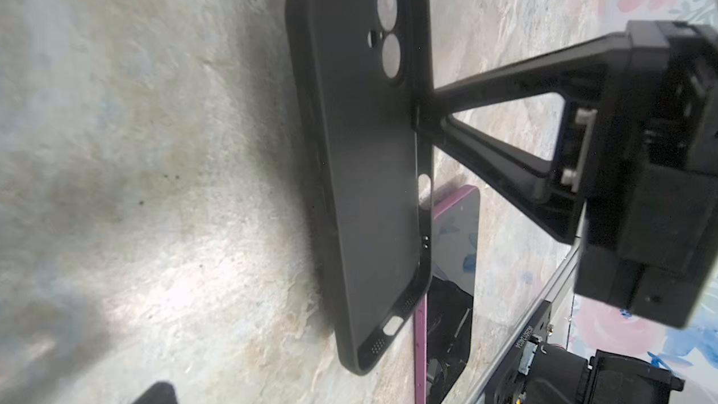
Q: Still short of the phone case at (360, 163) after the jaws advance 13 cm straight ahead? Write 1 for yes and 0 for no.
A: 0
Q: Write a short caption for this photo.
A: Robot gripper at a black phone case beside a pink phone
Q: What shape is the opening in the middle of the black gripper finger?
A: Roughly triangular
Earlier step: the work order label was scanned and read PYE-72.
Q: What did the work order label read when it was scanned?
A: PYE-72
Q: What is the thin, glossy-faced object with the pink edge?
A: It is a smartphone with a pink frame.
